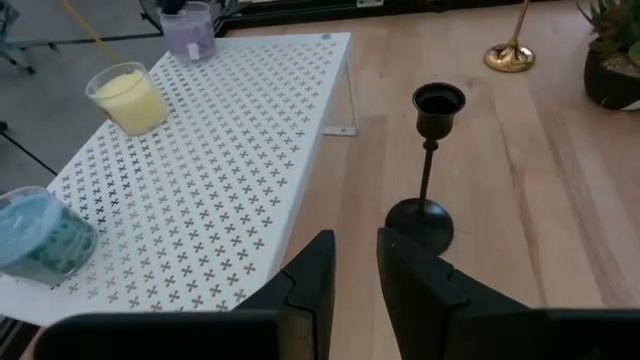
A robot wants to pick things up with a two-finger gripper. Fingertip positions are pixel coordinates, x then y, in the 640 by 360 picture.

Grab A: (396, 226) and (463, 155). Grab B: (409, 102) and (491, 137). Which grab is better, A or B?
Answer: B

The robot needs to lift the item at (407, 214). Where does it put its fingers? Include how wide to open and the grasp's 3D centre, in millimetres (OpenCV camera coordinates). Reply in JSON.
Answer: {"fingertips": [[402, 140], [459, 115]], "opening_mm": 48, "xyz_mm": [78, -40, 233]}

